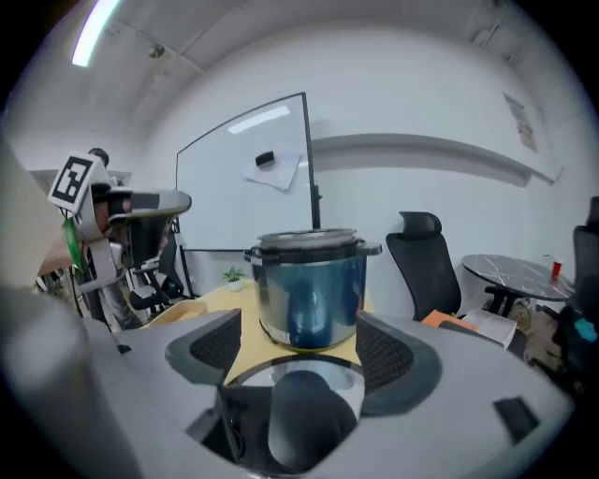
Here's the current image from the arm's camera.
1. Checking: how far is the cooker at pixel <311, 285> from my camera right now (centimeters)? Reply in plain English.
The cooker at pixel <311, 285> appears at a camera distance of 19.6 centimeters.
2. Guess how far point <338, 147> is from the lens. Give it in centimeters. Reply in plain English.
The distance between the lens and point <338, 147> is 80.5 centimeters.
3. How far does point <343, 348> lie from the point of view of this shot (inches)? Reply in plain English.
In this image, the depth of point <343, 348> is roughly 8.8 inches.
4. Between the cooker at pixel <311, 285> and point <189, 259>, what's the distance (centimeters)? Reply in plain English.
Between the cooker at pixel <311, 285> and point <189, 259>, the distance is 184.1 centimeters.
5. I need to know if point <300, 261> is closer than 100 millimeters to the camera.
no
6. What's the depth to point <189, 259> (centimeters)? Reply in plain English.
Point <189, 259> lies at roughly 145.2 centimeters from the camera.
